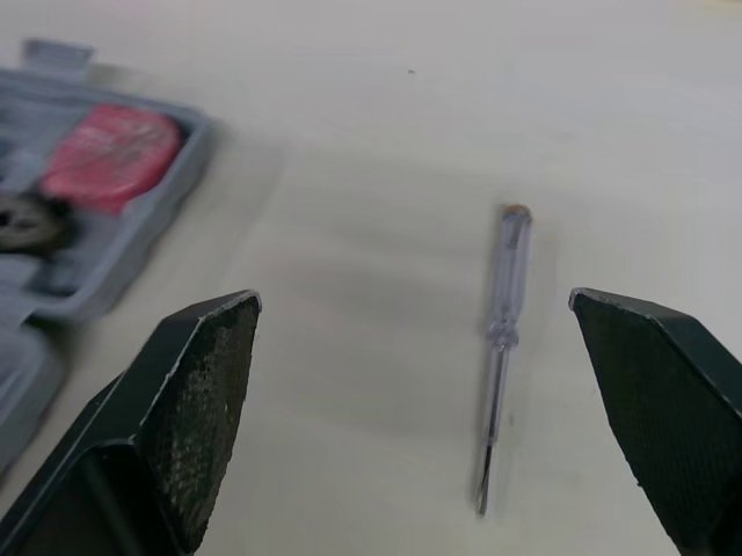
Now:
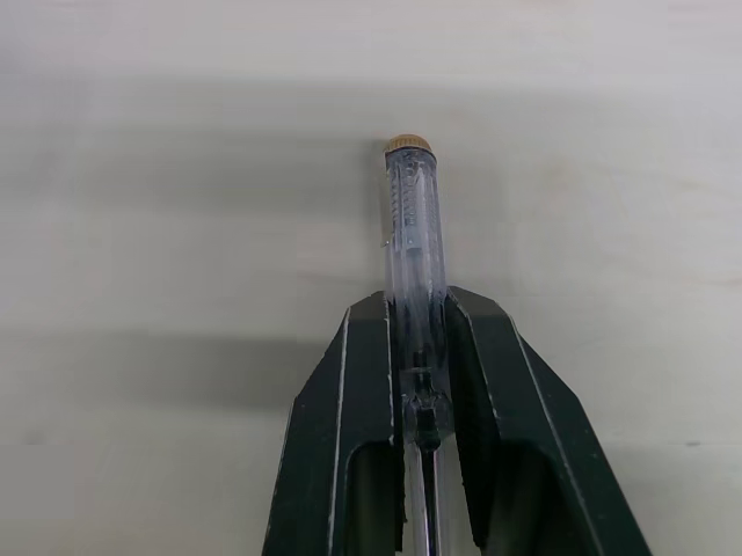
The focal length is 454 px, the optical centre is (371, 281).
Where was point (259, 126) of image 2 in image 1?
[384, 199]
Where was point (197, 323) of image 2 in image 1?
[343, 297]
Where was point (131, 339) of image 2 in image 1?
[309, 300]
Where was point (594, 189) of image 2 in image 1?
[567, 261]
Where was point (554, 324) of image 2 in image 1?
[529, 328]
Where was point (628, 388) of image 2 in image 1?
[563, 366]
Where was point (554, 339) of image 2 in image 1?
[528, 335]
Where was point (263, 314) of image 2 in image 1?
[378, 298]
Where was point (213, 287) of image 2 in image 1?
[353, 281]
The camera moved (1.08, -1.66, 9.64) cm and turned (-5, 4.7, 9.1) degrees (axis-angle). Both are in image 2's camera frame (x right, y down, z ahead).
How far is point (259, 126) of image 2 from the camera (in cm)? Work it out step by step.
Same point in image 1: (384, 199)
Lens distortion: small
Without the rotation = (384, 199) rotated by (5, -4.7, -9.1) degrees = (330, 159)
Shift in x = 330 - 259 = 71 px
Pixels from centre = 330 - 371 = -41 px
Depth = (focal length × move right - pixels from centre × move ahead) / shift = (454 × 1.08 - (-41) × 9.64) / 71 = (490.32 - (-395.24)) / 71 = 885.56 / 71 = 12.5 cm
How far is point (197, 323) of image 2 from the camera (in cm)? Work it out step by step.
Same point in image 1: (343, 297)
Lens distortion: small
Without the rotation = (343, 297) rotated by (5, -4.7, -9.1) degrees = (305, 265)
Shift in x = 305 - 197 = 108 px
Pixels from centre = 305 - 371 = -66 px
Depth = (focal length × move right - pixels from centre × move ahead) / shift = (454 × 1.08 - (-66) × 9.64) / 108 = (490.32 - (-636.24)) / 108 = 1126.56 / 108 = 10.4 cm
